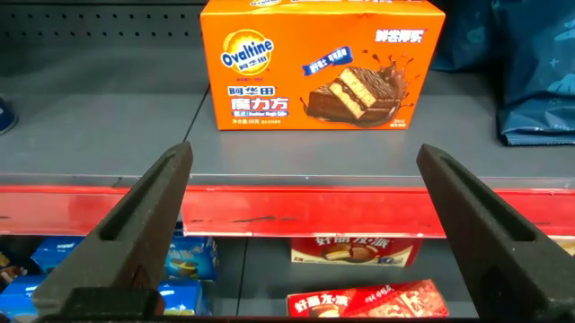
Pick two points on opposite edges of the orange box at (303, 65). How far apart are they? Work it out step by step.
Actual size: about 18.4 cm
Edge pixels: (207, 65), (428, 65)
Size in pixels = 428 - 207 = 221 px
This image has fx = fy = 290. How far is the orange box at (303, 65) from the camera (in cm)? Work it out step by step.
Distance from the camera = focal length * actual size / size in pixels = 290 * 18.4 / 221 = 24.1 cm
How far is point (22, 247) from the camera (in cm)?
52.3
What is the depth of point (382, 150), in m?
0.26
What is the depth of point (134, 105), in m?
0.31
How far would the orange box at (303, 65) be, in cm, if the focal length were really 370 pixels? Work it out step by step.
Distance from the camera = focal length * actual size / size in pixels = 370 * 18.4 / 221 = 30.8 cm
